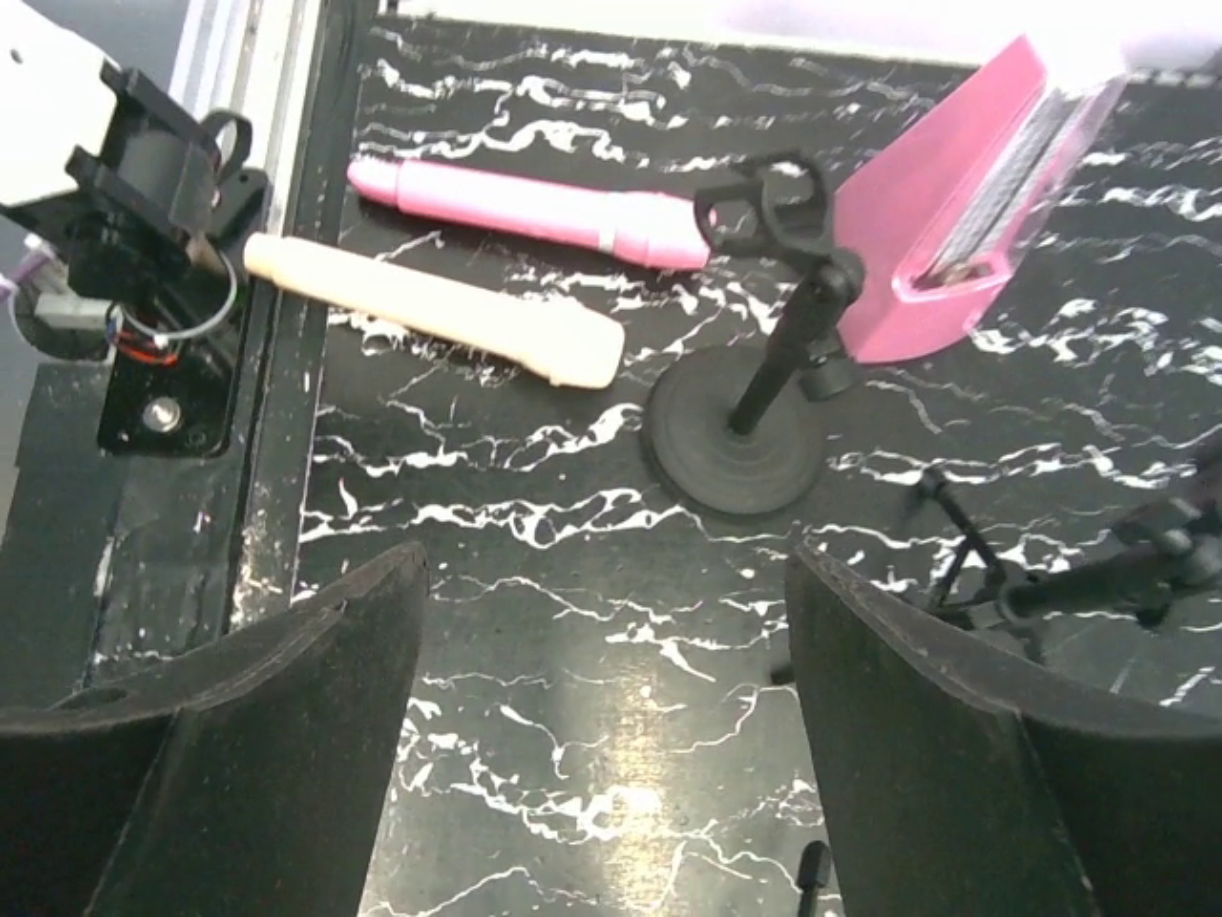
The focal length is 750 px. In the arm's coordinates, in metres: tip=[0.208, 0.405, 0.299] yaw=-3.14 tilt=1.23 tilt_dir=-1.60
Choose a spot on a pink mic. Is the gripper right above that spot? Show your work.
Pink mic: pixel (642, 228)
Going straight down, the gripper lands at: (552, 684)
Gap right in the picture ≈ 0.044 m
Gap up in the picture ≈ 0.268 m
Picture right, in the arm's axes = (cos(yaw), sin(yaw)) = (cos(-3.14), sin(-3.14)) = (-1.000, -0.002)
Picture up, in the arm's axes = (-sin(yaw), cos(yaw)) = (0.002, -1.000)
Move = gap right * picture right + gap up * picture up = 0.044 * (-1.000, -0.002) + 0.268 * (0.002, -1.000) = (-0.043, -0.268) m
Target = tip + move = (0.208, 0.405) + (-0.043, -0.268) = (0.165, 0.137) m
Distance to move = sqrt((-0.043)^2 + (-0.268)^2) = 0.271 m
Lined up (within 0.02 m)? 0.271 >= 0.02, so no
